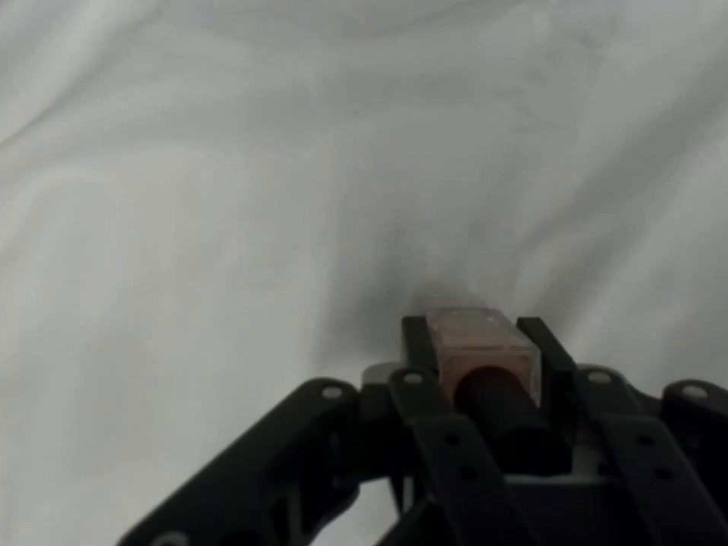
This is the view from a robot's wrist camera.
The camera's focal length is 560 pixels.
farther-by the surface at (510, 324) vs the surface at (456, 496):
8.0 centimeters.
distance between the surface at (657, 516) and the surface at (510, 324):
8.8 centimeters.
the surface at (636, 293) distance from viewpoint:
18.1 centimeters.
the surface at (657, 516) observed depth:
7.7 centimeters.
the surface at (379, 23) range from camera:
16.8 centimeters.
